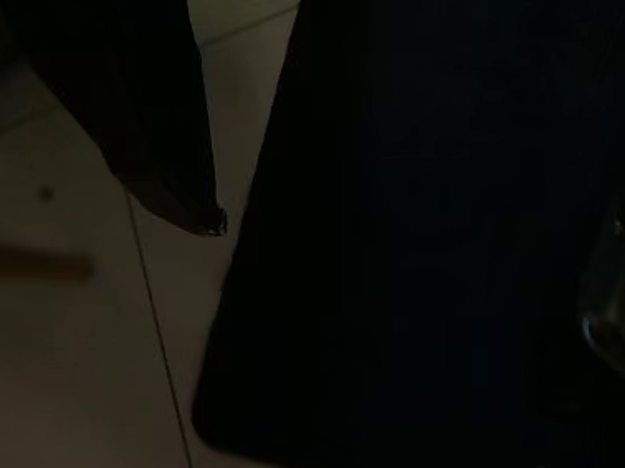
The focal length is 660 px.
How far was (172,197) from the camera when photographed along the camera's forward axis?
102 mm

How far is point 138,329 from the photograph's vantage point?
2.549 feet

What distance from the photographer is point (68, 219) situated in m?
0.856

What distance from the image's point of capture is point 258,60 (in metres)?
0.858

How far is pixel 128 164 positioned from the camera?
0.311 feet

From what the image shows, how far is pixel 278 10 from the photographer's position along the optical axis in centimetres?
87.7

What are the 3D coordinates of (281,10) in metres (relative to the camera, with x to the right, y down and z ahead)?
(-0.037, -0.285, 0.877)

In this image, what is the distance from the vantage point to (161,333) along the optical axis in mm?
767

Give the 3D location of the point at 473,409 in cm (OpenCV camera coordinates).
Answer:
(16.4, 17.7, 64.0)

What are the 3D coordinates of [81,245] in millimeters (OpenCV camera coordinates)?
(-285, 16, 839)

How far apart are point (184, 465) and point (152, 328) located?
0.536 feet

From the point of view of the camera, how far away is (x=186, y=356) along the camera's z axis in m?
0.749

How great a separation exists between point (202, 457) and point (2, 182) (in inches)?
18.27

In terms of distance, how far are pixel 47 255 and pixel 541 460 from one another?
0.587 m

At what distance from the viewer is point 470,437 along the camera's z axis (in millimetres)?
634

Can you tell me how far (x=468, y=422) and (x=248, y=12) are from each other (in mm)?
584
